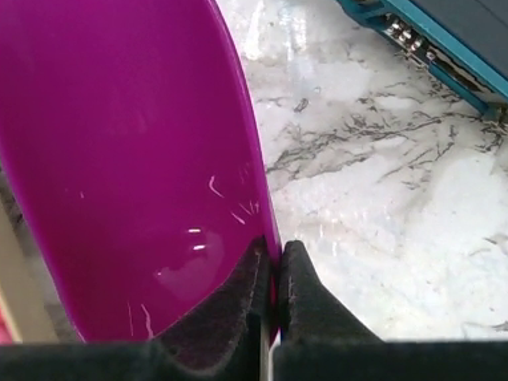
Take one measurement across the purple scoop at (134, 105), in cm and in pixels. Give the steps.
Physical span ≈ 5.9 cm
Endpoints: (1, 158), (240, 65)
Span in the image = √((240 - 1)² + (158 - 65)²) = 256 px
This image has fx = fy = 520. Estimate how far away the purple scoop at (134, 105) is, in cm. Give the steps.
Depth = focal length × physical span / span in the image = 520 × 5.9 / 256 = 12.0 cm
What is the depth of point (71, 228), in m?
0.135
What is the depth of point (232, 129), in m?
0.128
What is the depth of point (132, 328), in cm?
14.6
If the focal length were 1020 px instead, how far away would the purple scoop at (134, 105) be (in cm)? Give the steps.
Depth = focal length × physical span / span in the image = 1020 × 5.9 / 256 = 23.5 cm
